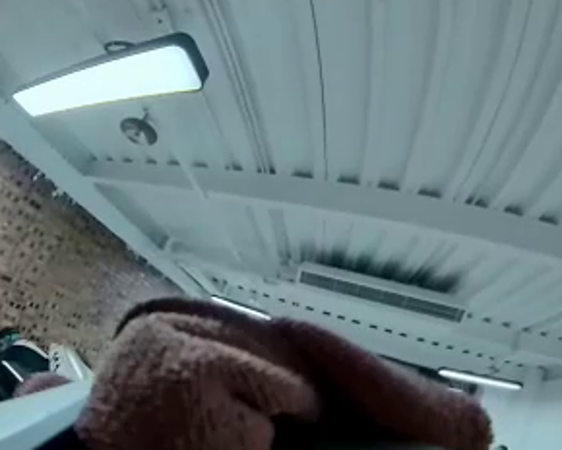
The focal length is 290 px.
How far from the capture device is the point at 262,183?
6.222 ft

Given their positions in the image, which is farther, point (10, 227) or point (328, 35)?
point (10, 227)

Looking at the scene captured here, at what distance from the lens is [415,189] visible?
5.581 feet

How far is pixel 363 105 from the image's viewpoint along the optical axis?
4.316ft

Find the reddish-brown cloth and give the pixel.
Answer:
(218,410)

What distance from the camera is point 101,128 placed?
185.6cm

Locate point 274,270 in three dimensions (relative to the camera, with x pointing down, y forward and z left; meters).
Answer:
(0.444, 2.969, 0.056)

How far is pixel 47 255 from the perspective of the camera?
1937 mm

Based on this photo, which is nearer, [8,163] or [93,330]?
[8,163]

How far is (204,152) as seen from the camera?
6.187 ft

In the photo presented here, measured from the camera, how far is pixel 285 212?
91.97 inches

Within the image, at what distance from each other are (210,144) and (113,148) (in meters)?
0.94

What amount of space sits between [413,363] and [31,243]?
17.181ft

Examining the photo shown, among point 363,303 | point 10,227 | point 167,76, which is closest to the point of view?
point 167,76

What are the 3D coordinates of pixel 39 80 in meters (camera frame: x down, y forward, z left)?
(-0.694, 0.938, 1.015)

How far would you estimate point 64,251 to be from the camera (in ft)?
6.95

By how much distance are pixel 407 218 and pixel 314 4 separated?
3.715ft

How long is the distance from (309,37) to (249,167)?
38.48 inches
